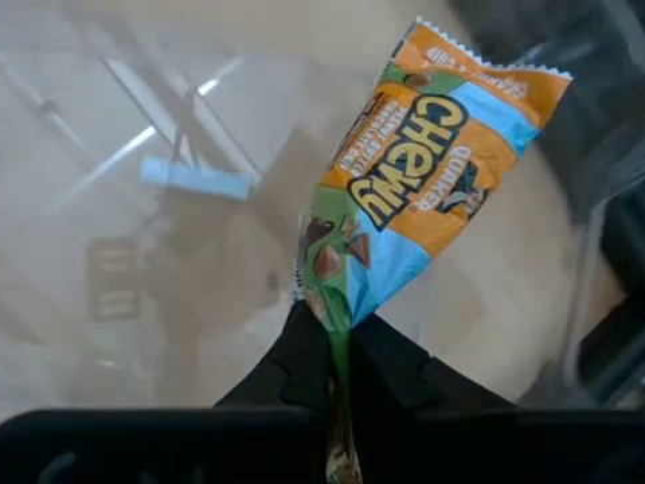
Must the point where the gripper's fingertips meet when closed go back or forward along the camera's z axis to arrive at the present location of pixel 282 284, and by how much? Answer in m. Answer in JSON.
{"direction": "forward", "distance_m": 0.062}

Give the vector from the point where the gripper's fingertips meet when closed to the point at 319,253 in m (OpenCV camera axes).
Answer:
(-0.003, -0.017, -0.021)

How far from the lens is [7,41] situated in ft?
0.464

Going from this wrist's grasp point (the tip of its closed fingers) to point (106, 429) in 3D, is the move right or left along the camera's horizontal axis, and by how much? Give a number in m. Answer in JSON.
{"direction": "left", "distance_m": 0.019}

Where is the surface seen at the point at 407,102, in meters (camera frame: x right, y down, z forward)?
(0.017, -0.029, 0.092)

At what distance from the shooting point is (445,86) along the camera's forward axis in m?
0.091

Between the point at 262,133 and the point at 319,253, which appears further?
the point at 262,133

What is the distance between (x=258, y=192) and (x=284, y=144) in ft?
0.070

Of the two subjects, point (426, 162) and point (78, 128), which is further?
point (78, 128)

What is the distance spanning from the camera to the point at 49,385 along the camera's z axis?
0.150 m

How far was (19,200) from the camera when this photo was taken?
0.145 metres

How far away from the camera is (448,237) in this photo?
88mm

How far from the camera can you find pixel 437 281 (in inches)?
7.62

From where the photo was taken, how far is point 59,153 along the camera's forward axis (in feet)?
0.484

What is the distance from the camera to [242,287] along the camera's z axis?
166mm

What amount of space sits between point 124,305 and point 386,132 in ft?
0.385

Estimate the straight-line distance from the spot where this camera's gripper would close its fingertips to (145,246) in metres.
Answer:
0.084

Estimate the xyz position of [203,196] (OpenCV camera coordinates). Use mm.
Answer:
(-45, -17, 161)

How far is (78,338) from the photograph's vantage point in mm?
152

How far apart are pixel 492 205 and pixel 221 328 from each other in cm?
13.0

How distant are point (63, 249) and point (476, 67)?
143 mm

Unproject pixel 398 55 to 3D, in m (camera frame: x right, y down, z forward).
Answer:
(0.016, -0.041, 0.096)

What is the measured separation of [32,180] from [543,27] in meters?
0.206

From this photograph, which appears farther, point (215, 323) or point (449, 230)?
point (215, 323)

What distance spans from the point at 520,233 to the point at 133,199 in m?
0.167
